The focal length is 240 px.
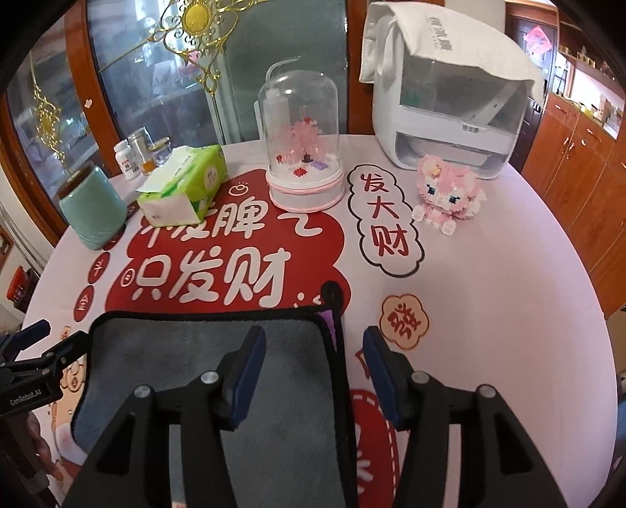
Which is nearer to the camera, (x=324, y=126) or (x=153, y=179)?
(x=324, y=126)

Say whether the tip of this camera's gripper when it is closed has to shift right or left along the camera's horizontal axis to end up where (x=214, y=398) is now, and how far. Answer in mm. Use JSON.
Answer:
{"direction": "left", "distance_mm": 36}

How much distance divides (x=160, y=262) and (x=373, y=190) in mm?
316

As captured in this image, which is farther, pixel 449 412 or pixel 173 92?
pixel 173 92

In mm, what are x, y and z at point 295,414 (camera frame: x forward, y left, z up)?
(157, 14, -111)

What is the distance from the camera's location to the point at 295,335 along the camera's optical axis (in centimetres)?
19.8

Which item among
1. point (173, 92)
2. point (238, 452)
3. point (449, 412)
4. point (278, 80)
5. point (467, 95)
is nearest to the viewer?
point (449, 412)

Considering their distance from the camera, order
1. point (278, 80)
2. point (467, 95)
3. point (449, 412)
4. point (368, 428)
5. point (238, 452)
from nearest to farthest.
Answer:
point (449, 412) → point (238, 452) → point (368, 428) → point (278, 80) → point (467, 95)

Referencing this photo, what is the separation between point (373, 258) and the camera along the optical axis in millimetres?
258

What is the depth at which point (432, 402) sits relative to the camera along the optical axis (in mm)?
63

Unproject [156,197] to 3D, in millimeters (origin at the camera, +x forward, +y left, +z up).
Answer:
(266, 215, 97)

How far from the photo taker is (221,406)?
6.8 cm

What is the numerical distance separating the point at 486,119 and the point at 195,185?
45.6 centimetres

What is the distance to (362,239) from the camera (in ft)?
0.901

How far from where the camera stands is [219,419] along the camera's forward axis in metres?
0.064

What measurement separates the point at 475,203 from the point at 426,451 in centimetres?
30.5

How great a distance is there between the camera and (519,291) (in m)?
0.216

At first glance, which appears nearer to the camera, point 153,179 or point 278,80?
point 278,80

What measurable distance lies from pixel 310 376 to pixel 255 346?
0.089 meters

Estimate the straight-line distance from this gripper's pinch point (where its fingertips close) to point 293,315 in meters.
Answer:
0.081

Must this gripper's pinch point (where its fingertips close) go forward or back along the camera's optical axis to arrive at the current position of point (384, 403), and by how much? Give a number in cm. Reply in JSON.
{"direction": "back", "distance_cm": 5.1}

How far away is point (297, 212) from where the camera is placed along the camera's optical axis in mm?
306

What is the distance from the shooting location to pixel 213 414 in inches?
2.51

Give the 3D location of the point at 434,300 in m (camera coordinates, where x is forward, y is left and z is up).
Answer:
(0.223, -0.123, -0.033)

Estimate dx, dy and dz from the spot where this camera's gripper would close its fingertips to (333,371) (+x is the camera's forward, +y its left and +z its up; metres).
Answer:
(0.046, -0.014, -0.044)

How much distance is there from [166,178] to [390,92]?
348 millimetres

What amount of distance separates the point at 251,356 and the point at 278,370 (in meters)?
0.096
